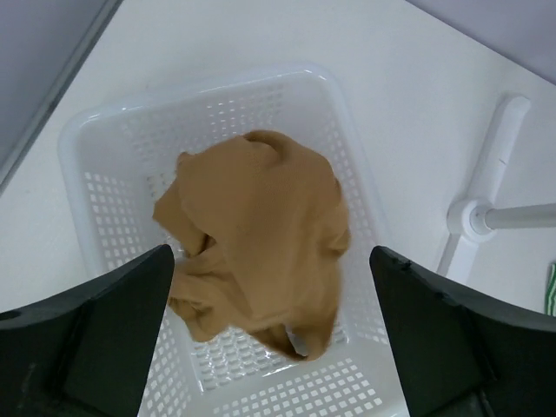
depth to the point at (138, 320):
11.1 cm.
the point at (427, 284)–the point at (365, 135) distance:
36.8 cm.
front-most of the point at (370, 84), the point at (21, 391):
The point at (21, 391).
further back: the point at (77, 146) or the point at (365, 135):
The point at (365, 135).
